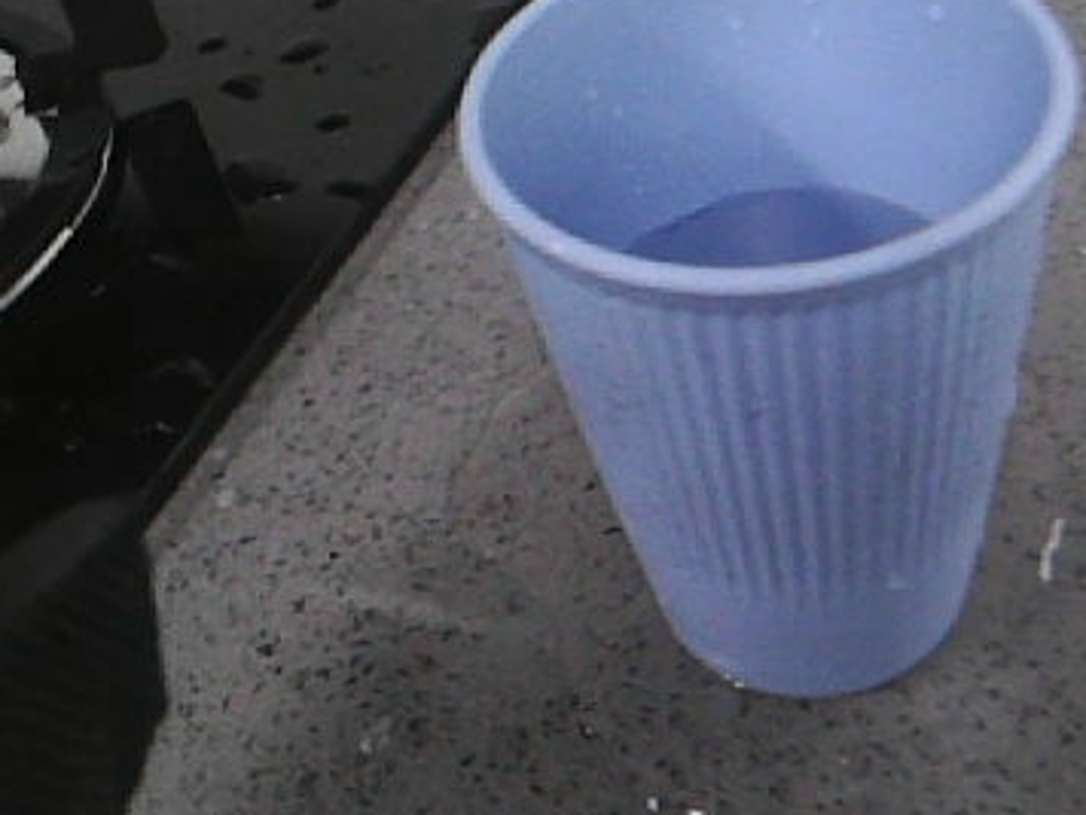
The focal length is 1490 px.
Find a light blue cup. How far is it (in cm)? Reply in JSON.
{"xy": [764, 151], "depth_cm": 24.1}
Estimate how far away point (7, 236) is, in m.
0.34
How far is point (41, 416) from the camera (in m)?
0.30
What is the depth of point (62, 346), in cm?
32.0
